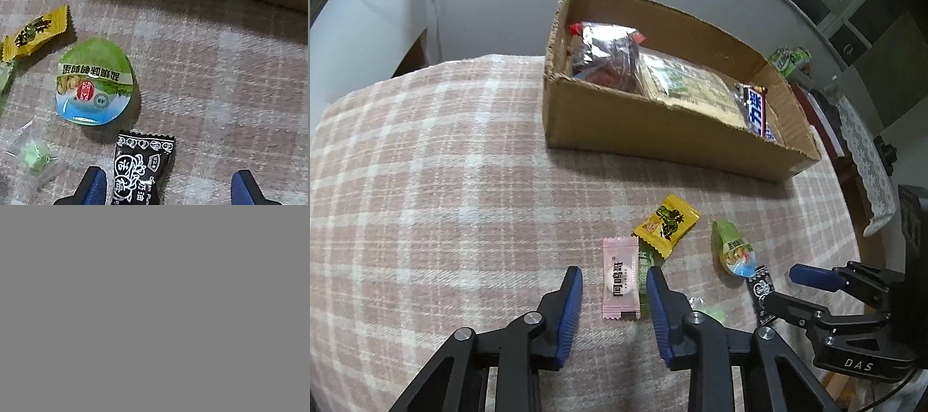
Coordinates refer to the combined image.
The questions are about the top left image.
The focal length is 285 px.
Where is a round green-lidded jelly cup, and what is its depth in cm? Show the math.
Pixel: (95, 81)
Edges: (55, 81), (135, 81)
Size in pixels = 135 - 55 = 80 px
True size ~ 4.1 cm
Depth = focal length * true size / size in pixels = 285 * 4.1 / 80 = 14.6 cm
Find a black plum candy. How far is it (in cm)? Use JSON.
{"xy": [139, 181], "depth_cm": 12.8}
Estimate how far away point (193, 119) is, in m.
0.140
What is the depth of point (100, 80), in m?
0.134
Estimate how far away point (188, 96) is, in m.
0.143
